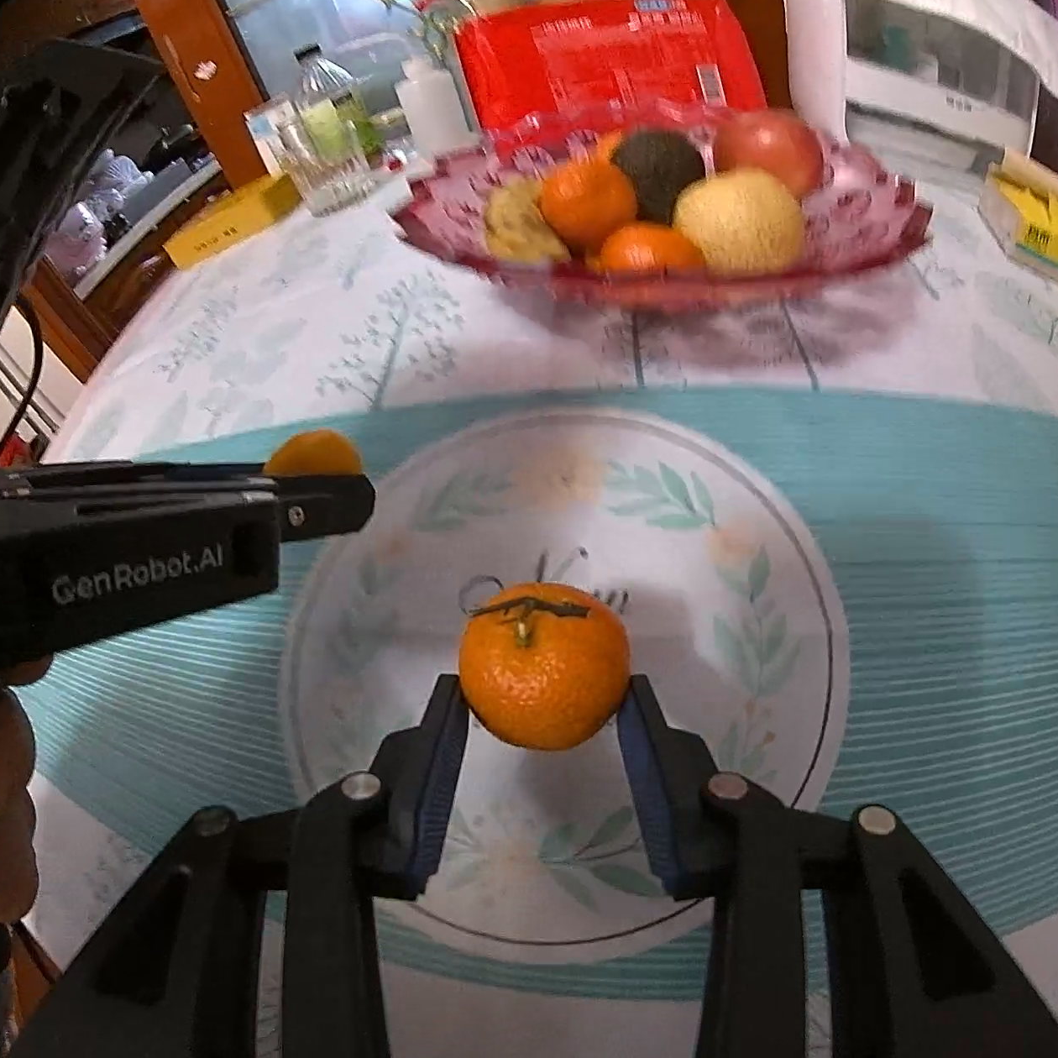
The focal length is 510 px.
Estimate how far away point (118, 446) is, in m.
0.298
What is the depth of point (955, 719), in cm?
12.5
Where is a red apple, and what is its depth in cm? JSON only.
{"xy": [771, 141], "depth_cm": 18.8}
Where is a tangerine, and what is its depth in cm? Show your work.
Location: (542, 652)
Endpoints: (458, 666), (630, 666)
Apparent size = 630 − 458 = 172 px
Real size ≈ 3.8 cm
Distance = focal length × real size ÷ apparent size = 510 × 3.8 ÷ 172 = 11.3 cm
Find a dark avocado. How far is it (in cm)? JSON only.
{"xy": [658, 159], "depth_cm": 20.9}
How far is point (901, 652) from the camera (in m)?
0.141
